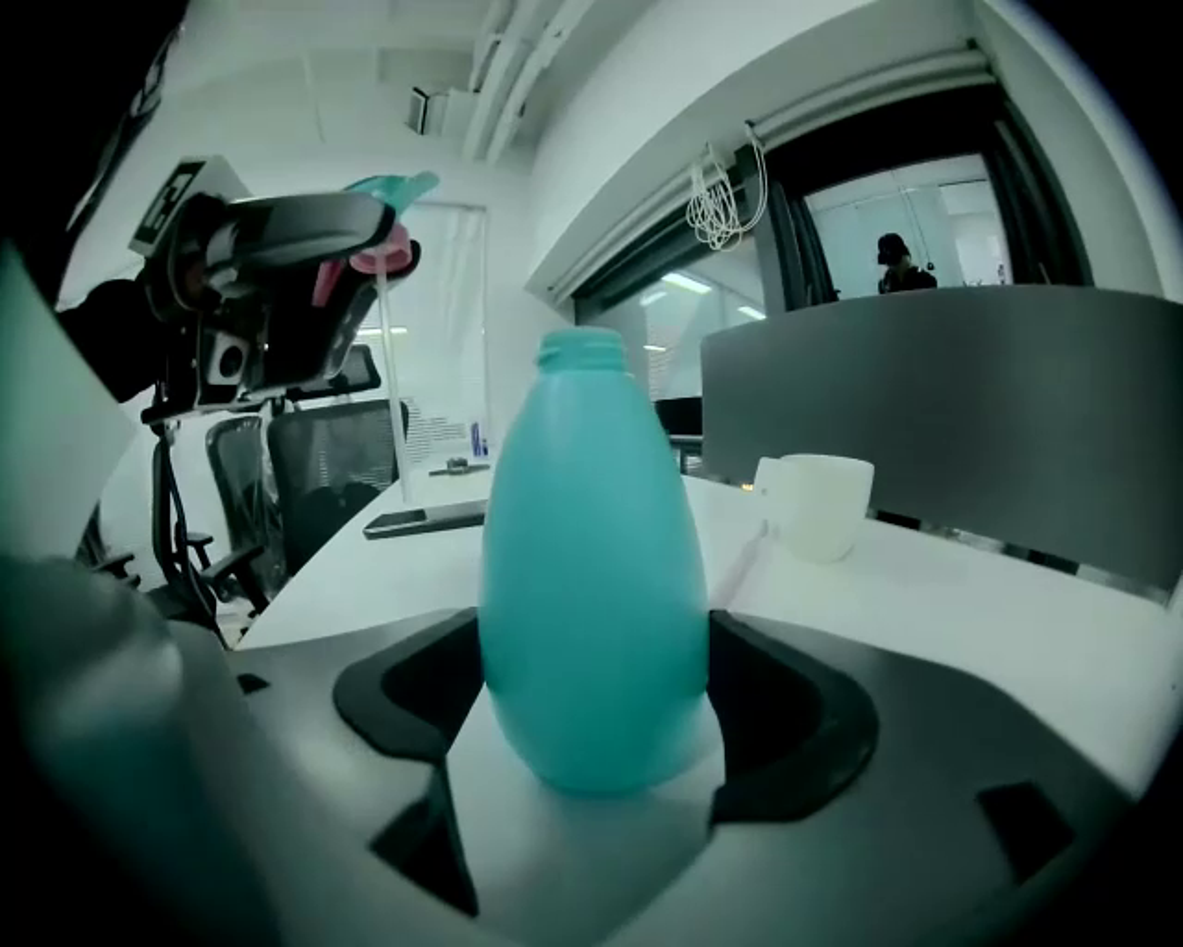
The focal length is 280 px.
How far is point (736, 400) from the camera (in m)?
0.384
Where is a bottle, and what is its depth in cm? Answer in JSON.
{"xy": [594, 587], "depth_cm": 5.9}
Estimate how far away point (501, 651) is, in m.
0.064
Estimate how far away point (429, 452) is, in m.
1.448
